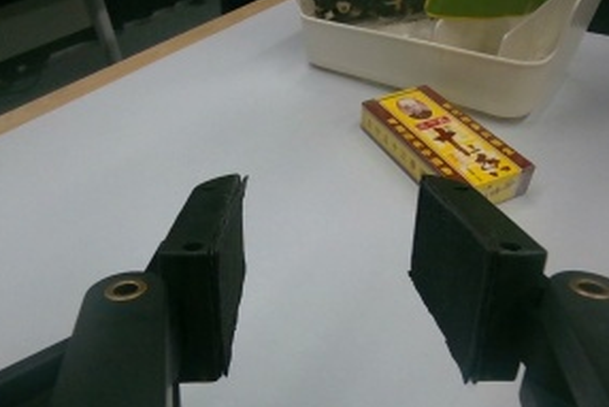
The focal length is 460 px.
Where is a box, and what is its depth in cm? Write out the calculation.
Location: (437, 141)
Endpoints: (374, 99), (512, 197)
Span in the image = sqrt((512 - 374)^2 + (197 - 99)^2) = 169 px
Real span: about 12.5 cm
Distance from the camera = focal length * real span / span in the image = 460 * 12.5 / 169 = 34.0 cm
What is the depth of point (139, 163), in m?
0.35
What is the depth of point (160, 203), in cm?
31.4
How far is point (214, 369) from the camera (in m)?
0.09
